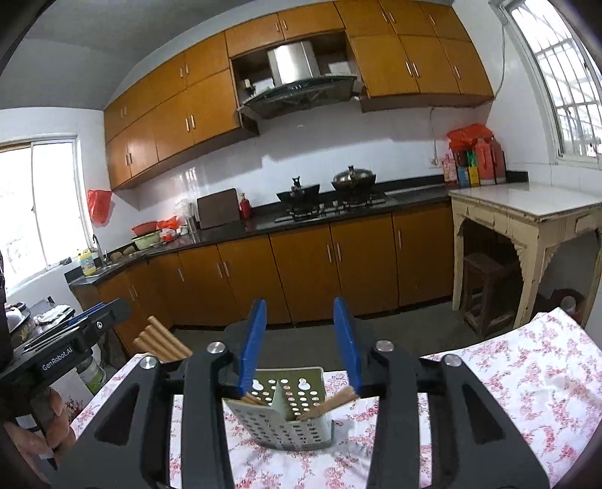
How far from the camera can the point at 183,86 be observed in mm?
1398

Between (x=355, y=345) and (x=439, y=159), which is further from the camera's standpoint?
(x=439, y=159)

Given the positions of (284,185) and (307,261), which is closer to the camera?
(307,261)

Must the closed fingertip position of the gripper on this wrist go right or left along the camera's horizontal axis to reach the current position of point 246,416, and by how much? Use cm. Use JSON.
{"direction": "left", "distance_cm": 7.2}

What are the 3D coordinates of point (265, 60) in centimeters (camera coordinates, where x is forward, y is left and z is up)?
(145.7, 28.8, 151.4)

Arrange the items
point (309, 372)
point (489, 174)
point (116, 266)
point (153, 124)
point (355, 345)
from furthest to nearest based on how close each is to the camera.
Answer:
point (153, 124) → point (116, 266) → point (489, 174) → point (309, 372) → point (355, 345)

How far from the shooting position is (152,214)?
7.185 ft

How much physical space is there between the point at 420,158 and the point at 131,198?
2.96 meters

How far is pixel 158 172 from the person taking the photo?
6.330ft

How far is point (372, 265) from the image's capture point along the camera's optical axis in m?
1.40

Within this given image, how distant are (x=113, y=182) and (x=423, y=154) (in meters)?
2.96

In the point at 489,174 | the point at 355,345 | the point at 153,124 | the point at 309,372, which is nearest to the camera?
the point at 355,345

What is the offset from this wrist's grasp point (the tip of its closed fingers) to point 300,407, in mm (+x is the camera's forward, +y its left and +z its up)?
(160, 2, -211)

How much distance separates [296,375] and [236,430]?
19.2 cm

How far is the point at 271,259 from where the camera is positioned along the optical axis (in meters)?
1.48

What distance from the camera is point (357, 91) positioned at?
1438 mm

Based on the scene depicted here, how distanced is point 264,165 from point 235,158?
279 millimetres

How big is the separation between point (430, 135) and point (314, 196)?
1158mm

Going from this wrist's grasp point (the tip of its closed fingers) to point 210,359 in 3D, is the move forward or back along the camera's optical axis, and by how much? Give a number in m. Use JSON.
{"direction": "back", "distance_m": 0.053}

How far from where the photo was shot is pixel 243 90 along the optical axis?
1.54 m

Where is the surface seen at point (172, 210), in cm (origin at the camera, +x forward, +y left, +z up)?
(212.8, 132.7, 35.5)

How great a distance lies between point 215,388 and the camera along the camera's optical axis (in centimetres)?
6.6

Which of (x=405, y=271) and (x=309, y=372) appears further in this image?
(x=405, y=271)

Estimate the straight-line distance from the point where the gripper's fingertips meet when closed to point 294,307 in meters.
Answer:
1.50

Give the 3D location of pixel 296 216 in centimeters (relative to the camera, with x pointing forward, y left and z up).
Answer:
(150.4, 2.9, 17.9)

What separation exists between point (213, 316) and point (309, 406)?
163.1 cm

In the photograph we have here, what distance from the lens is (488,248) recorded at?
3.607 ft
